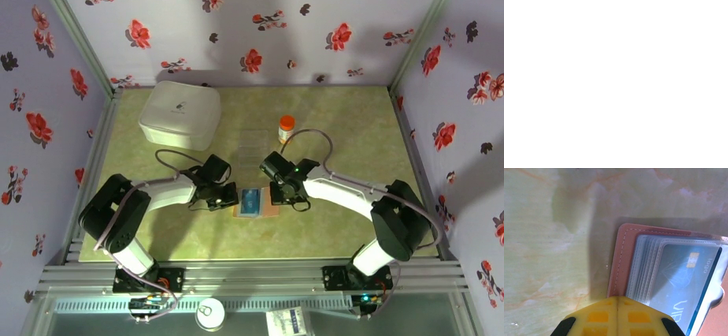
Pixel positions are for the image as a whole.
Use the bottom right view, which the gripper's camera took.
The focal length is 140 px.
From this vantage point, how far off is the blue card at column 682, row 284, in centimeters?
9.4 centimeters
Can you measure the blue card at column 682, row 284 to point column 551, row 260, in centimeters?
8.4 centimeters
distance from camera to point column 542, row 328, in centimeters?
7.7 centimeters
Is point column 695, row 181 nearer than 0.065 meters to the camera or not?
no
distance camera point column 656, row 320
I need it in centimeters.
6.2 centimeters
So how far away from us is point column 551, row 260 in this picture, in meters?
0.068 meters
